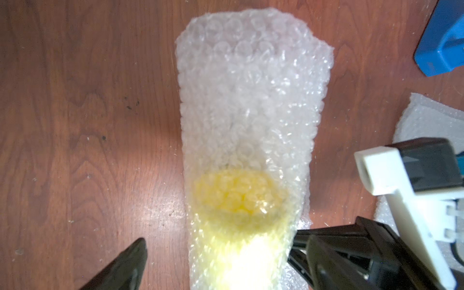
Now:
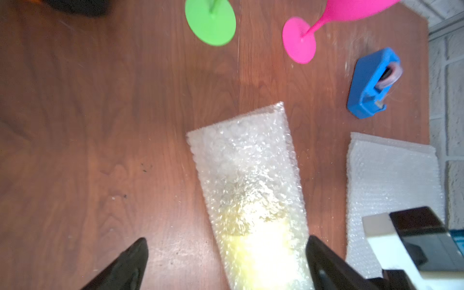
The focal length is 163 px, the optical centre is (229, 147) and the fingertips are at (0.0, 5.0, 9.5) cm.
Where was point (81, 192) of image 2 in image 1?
[45, 122]
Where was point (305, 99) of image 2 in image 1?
[359, 36]
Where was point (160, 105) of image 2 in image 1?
[151, 13]
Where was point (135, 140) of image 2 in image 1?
[115, 62]
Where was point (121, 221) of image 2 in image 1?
[99, 169]
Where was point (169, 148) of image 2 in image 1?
[163, 82]
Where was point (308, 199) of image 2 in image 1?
[336, 172]
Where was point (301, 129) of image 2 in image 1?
[345, 80]
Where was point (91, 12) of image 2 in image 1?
out of view
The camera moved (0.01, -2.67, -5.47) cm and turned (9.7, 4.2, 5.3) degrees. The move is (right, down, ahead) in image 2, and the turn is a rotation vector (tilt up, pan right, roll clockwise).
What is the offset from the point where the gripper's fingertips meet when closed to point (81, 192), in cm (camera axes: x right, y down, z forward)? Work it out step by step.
Same point in image 1: (45, 122)
Lens distortion: small
Corrected for the turn = (45, 122) rotated by (-9.7, -4.2, -5.3) degrees = (16, 168)
Disparity in x = 16 - 81 = -65 px
Pixels from centre = 16 - 229 = -213 px
Depth = (focal length * move right - pixels from centre * move ahead) / disparity = (163 * 0.01 - (-213) * (-5.47)) / (-65) = (1.63 - 1165.11) / (-65) = -1163.48 / (-65) = 17.9 cm
Right of the camera ≈ -16.3 cm
Down from the camera ≈ 4.6 cm
Offset = (right, down, depth) - fingertips = (-16.3, 4.6, 17.9) - (0.0, 5.0, 9.5) = (-16.3, -0.4, 8.4) cm
Between the fingers? no
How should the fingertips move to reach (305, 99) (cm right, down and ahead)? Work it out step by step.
Same point in image 1: (359, 36)
Lens distortion: small
Corrected for the turn = (359, 36) rotated by (-9.7, -4.2, -5.3) degrees = (322, 68)
Disparity in y = 68 - 99 = -31 px
Pixels from centre = 68 - 147 = -79 px
Depth = (focal length * move down - pixels from centre * move ahead) / disparity = (163 * (-2.67) - (-79) * (-5.47)) / (-31) = (-435.21 - 432.13) / (-31) = -867.34 / (-31) = 28.0 cm
Right of the camera ≈ 13.1 cm
Down from the camera ≈ -7.8 cm
Offset = (right, down, depth) - fingertips = (13.1, -7.8, 28.0) - (0.0, 5.0, 9.5) = (13.1, -12.8, 18.5) cm
Between the fingers? no
